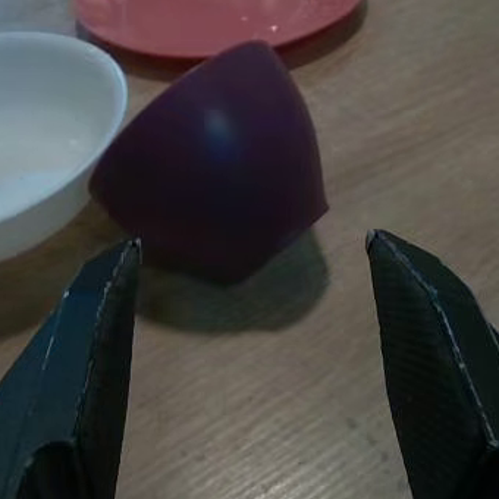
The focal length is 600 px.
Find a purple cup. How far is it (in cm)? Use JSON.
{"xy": [229, 217], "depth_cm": 20.7}
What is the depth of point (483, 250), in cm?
24.0
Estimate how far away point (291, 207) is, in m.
0.21
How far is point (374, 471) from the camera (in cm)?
18.1
